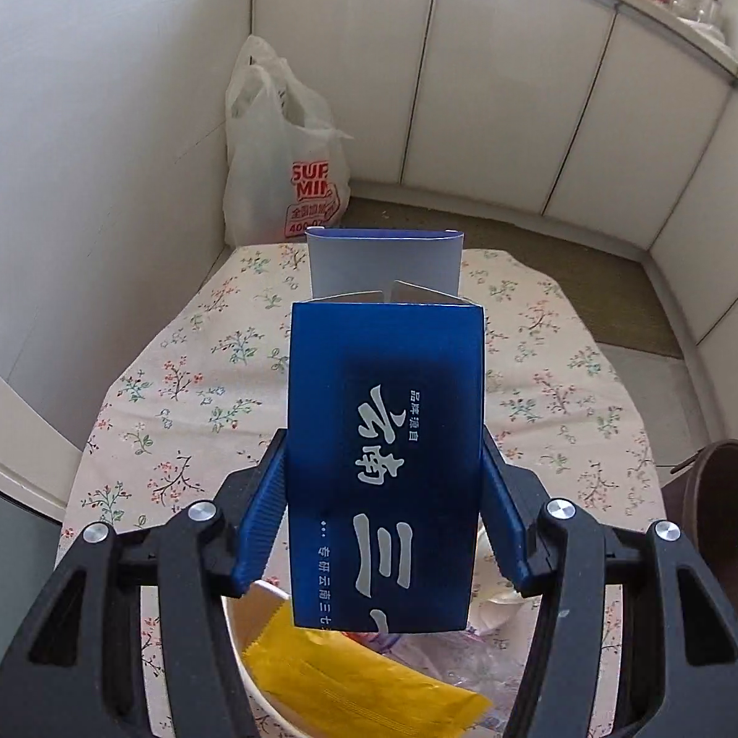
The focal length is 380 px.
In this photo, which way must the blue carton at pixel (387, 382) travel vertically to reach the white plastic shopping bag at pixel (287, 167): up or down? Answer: up
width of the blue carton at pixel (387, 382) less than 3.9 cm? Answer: No
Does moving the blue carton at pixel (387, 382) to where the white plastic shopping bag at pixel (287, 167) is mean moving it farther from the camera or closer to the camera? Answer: farther
